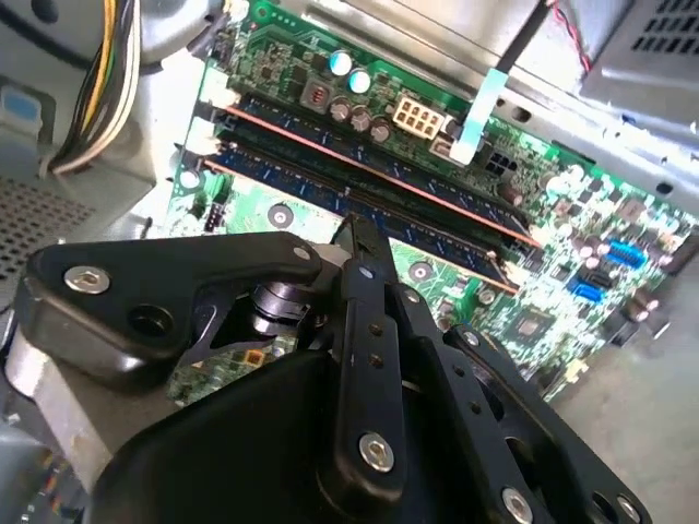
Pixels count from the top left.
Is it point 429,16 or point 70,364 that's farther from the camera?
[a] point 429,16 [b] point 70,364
[a] point 429,16
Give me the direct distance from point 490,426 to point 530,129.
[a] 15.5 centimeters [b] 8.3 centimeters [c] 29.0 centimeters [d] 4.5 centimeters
[a] 15.5 centimeters
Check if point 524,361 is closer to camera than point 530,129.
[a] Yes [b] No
[b] No
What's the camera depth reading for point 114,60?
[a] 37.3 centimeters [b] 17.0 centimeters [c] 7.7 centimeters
[b] 17.0 centimeters
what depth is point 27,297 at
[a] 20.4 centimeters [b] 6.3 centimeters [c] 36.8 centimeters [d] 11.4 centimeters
[b] 6.3 centimeters
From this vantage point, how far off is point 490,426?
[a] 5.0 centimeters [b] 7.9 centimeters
[b] 7.9 centimeters
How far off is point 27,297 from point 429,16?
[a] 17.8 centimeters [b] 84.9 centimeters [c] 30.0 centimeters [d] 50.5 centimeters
[a] 17.8 centimeters
